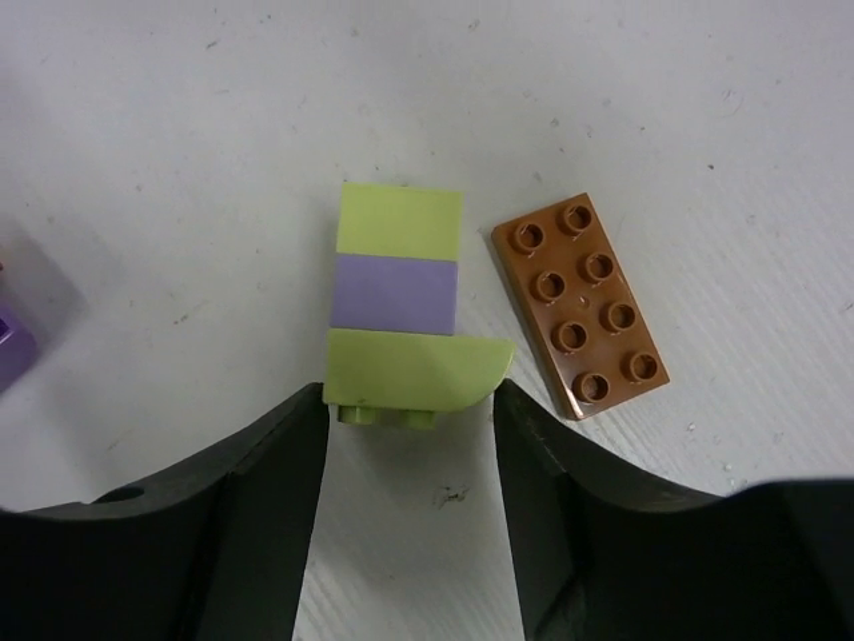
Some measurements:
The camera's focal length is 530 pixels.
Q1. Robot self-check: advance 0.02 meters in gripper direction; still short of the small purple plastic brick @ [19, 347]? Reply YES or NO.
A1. NO

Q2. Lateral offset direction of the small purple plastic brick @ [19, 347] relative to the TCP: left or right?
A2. Left

